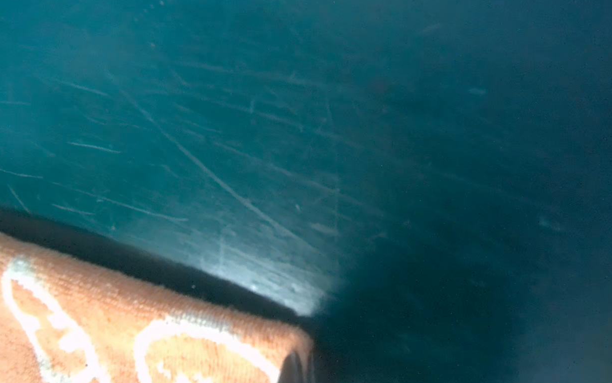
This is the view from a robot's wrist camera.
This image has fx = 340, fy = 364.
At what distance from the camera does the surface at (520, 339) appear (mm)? 79
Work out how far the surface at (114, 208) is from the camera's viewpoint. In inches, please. 4
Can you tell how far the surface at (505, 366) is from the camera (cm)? 8
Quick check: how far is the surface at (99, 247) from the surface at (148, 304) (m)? 0.03
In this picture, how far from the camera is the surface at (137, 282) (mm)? 109
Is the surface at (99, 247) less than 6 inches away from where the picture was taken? yes
